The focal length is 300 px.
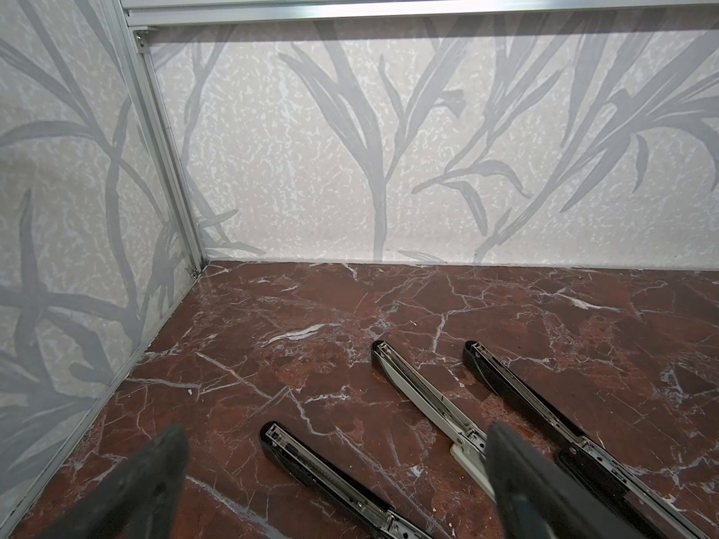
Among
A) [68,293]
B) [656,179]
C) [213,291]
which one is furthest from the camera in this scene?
[656,179]

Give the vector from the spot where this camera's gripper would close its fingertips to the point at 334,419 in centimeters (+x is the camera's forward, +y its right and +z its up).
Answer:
(25.6, -2.2, -11.2)

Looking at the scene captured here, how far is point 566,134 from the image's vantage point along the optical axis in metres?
0.534

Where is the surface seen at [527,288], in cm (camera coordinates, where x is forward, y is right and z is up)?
(55.5, 29.0, -3.1)

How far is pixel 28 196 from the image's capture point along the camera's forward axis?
0.315 metres

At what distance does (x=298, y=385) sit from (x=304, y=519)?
13.6 centimetres

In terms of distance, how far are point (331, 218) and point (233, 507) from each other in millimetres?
454

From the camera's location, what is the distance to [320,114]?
0.509 metres

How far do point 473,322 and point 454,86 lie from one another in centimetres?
35.1

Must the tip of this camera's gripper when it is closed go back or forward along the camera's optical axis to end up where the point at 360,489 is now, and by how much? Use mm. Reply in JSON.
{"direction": "forward", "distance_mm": 180}

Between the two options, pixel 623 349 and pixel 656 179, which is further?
pixel 656 179

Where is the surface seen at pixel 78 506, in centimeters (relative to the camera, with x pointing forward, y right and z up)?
(5.9, -5.9, -4.6)

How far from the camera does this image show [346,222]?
612 millimetres

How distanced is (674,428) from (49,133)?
0.789 metres

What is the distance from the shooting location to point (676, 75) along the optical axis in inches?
19.42

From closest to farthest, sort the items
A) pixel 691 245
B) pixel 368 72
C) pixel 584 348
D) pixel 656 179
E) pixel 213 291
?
pixel 584 348 < pixel 368 72 < pixel 213 291 < pixel 656 179 < pixel 691 245

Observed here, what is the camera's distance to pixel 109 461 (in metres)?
0.300

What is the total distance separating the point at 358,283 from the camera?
558mm

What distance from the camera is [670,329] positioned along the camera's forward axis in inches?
19.16

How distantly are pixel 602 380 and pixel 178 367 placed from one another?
0.555 meters

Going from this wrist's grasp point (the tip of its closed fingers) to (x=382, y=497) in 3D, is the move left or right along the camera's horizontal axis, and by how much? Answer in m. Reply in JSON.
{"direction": "right", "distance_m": 0.029}

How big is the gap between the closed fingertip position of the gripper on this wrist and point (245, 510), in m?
0.262

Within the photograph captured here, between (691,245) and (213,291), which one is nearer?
(213,291)

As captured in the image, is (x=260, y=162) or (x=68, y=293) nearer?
(x=68, y=293)

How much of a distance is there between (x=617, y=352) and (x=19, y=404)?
74.7 centimetres

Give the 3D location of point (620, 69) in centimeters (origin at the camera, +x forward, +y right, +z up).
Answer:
(48.7, 38.9, 28.1)

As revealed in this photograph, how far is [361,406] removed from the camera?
365 mm
